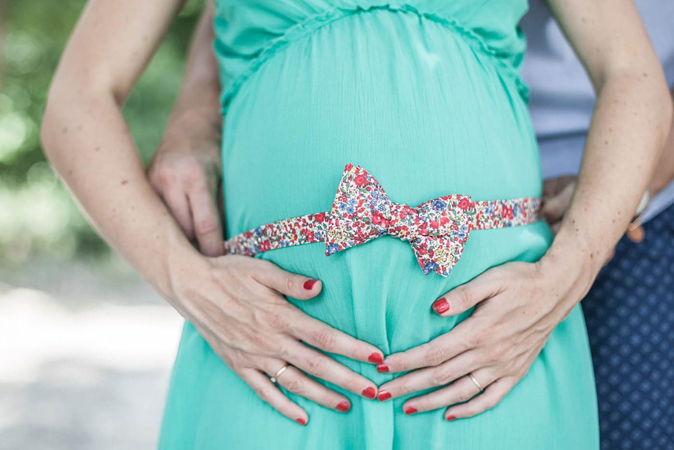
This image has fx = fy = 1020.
What's the camera depth reading for the floral bow tie at [392, 220]? No need to be exact. Answer: 36 in
distance camera the spot at pixel [498, 155]
No need to be exact. Answer: 39 in
What's the distance from my viewpoint to the spot at pixel [526, 279]? No need to be exact. Answer: 38 in
is the camera less than 17 in away from the spot at pixel [410, 168]
Return a boolean. Answer: false
Work out how far the spot at pixel [507, 85] is from the camera's viewpoint. No need to be exact. Answer: 41 in
Give an estimate of the distance between the floral bow tie at [392, 220] and the spot at pixel [507, 85]. No need to be exact. Answer: 9 in
